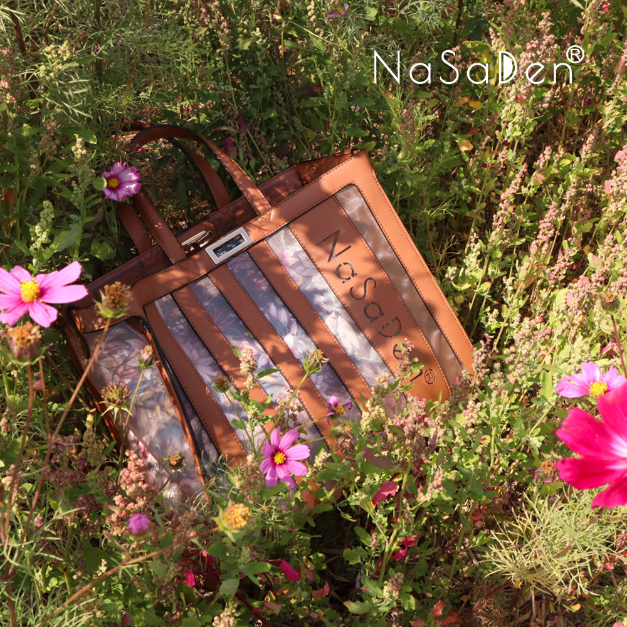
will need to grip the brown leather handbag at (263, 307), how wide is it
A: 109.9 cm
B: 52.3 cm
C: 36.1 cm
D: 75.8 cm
C
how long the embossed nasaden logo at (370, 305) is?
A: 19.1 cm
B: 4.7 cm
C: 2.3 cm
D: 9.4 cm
A
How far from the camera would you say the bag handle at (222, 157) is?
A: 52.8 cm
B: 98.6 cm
B
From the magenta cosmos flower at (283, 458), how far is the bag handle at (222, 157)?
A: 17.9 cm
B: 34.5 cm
B
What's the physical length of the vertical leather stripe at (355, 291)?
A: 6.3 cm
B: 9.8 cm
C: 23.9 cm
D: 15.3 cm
C
